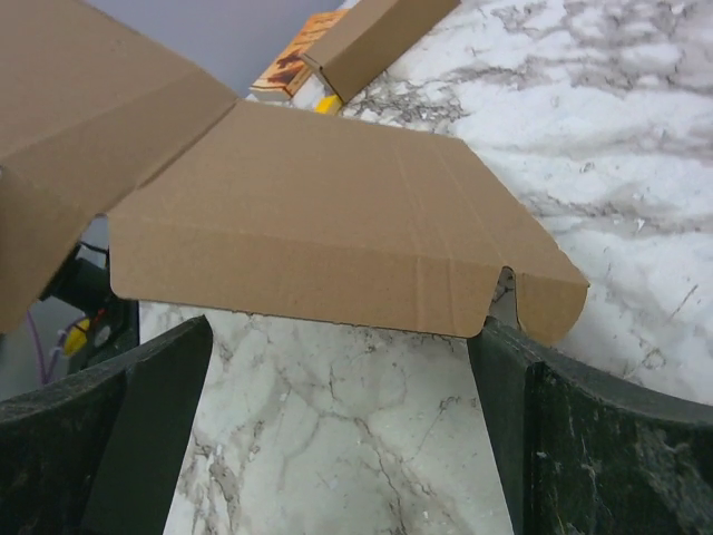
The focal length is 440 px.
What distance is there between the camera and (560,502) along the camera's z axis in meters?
0.085

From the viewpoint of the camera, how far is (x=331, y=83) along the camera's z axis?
20.47 inches

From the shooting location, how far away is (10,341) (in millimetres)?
790

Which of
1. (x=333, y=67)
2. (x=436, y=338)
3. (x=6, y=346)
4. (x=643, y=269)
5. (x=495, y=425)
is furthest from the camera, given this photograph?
(x=6, y=346)

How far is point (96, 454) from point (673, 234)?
0.267m

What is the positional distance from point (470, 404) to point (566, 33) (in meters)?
0.325

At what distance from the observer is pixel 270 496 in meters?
0.285

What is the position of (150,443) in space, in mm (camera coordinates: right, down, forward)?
(-50, 42, 105)

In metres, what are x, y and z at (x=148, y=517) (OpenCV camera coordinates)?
(-0.050, 0.059, 0.103)

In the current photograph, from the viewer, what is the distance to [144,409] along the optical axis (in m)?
0.102

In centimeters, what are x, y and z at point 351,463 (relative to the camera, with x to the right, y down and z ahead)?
(-0.4, 11.7, 26.5)

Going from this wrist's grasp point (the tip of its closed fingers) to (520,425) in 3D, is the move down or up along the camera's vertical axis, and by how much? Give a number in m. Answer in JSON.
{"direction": "down", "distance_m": 0.019}

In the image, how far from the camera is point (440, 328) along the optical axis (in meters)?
0.134

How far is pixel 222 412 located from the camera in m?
0.357

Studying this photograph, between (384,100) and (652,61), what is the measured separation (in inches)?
10.17

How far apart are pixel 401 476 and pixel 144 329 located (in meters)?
0.396

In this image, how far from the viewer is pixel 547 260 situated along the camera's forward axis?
153 millimetres

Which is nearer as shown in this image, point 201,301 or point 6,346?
point 201,301

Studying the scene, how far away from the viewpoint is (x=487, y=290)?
0.135 metres

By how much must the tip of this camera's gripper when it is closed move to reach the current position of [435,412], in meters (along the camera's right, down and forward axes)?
(0.051, 0.064, 0.103)

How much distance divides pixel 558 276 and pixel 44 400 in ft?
0.459

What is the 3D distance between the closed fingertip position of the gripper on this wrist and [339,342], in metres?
0.180

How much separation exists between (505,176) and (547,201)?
0.044 meters

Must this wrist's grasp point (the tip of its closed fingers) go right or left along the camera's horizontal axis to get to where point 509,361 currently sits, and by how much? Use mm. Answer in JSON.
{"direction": "right", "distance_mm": 46}

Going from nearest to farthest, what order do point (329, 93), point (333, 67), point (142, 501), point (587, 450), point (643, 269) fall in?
point (587, 450) < point (142, 501) < point (643, 269) < point (333, 67) < point (329, 93)

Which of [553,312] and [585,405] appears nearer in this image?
[585,405]

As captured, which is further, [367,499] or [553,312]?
[367,499]
